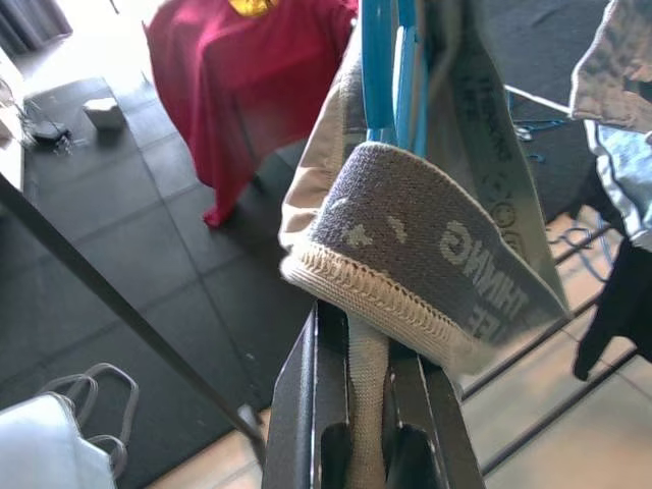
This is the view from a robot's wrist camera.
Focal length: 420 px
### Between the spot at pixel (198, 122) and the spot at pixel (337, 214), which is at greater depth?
The spot at pixel (198, 122).

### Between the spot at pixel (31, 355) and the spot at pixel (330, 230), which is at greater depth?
The spot at pixel (31, 355).

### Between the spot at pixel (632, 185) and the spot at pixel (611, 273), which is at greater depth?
The spot at pixel (611, 273).

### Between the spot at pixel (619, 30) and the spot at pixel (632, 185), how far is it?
13.2 cm.

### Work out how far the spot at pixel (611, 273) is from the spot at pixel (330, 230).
58.3 cm.

